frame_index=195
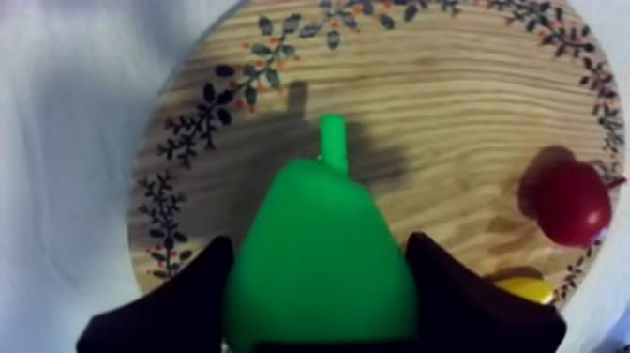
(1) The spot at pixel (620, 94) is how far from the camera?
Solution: 18.5 cm
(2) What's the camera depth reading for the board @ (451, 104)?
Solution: 16.6 cm
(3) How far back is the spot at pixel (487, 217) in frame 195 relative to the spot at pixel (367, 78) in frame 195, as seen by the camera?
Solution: 4.8 cm
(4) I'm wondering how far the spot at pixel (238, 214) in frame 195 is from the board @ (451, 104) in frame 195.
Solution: 11.7 cm
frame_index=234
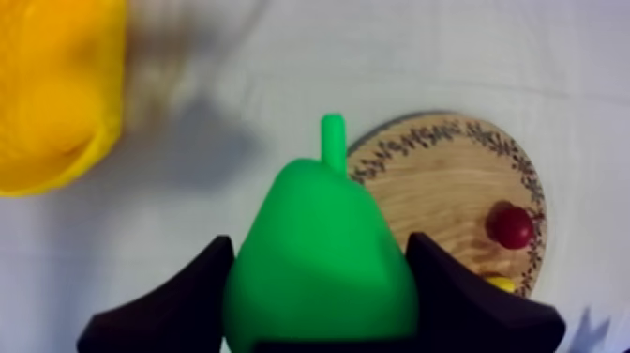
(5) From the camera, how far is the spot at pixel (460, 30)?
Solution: 37.5 cm
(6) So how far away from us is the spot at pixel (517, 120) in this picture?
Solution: 40.1 cm
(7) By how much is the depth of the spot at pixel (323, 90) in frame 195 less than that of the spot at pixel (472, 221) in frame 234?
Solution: 24.6 cm
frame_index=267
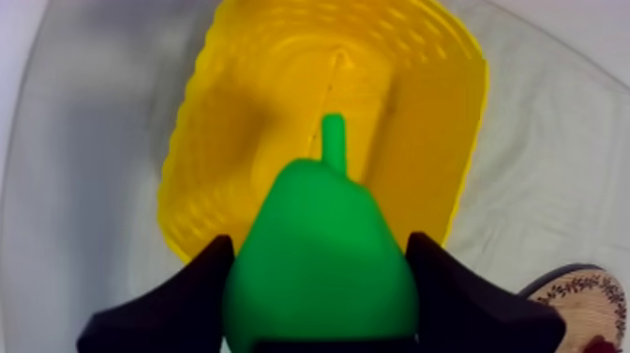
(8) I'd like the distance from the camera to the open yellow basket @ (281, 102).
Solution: 31.5 cm
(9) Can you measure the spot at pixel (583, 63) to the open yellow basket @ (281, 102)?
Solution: 37.1 cm
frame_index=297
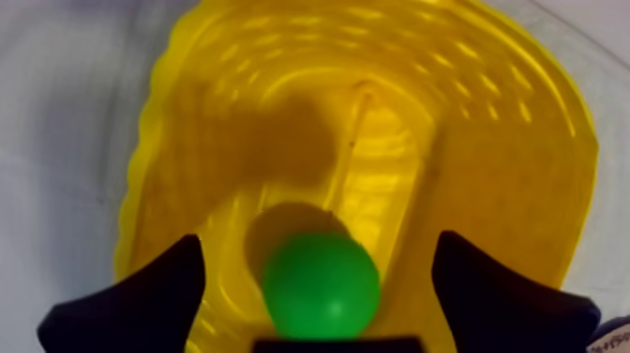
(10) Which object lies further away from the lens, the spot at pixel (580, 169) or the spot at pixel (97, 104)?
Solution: the spot at pixel (97, 104)
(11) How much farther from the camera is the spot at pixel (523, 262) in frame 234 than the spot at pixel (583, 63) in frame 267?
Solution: 7.4 cm
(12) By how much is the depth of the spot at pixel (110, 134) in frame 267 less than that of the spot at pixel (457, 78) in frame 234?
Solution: 7.3 cm
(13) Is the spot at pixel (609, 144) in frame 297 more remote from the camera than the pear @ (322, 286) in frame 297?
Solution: yes
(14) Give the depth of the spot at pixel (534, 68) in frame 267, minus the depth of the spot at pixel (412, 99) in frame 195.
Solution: 17.5 cm
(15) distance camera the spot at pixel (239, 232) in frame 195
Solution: 17.7 cm
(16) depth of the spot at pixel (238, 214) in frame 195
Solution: 17.2 cm
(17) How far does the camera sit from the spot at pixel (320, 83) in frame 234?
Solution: 35.4 cm
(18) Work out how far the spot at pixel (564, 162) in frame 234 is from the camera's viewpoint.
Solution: 42.3 cm
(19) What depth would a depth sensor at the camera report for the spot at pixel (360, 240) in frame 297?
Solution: 23.5 cm
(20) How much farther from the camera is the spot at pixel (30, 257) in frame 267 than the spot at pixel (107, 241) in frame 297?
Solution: 9.1 cm
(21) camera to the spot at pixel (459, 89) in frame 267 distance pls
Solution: 24.6 cm
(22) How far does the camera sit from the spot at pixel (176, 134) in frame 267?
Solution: 20.2 cm
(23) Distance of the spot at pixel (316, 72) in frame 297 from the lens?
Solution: 20.2 cm
